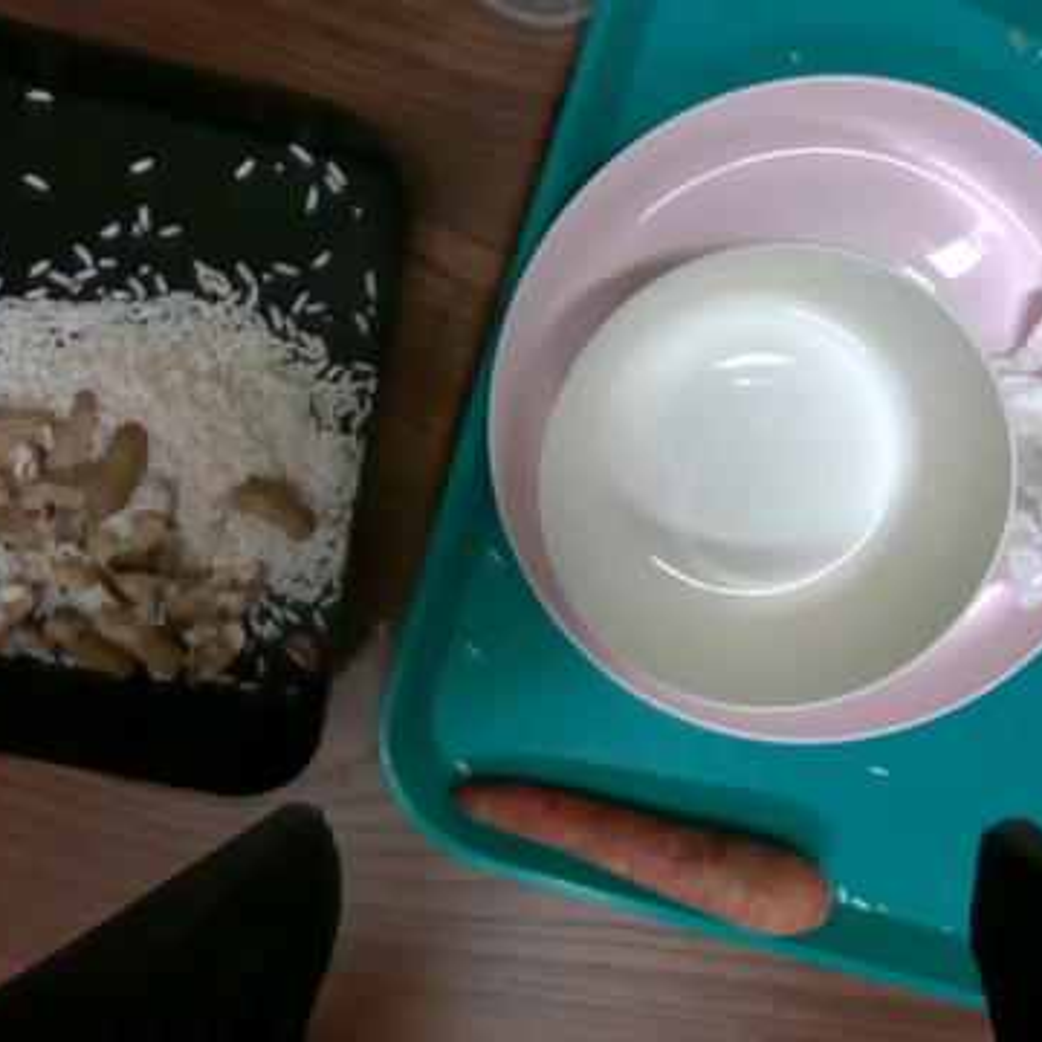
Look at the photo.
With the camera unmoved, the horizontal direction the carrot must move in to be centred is left.
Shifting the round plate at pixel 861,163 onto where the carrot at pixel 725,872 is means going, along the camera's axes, 3.4 centimetres left, 20.7 centimetres down and 3.8 centimetres forward.
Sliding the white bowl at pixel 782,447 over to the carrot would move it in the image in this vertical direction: down.
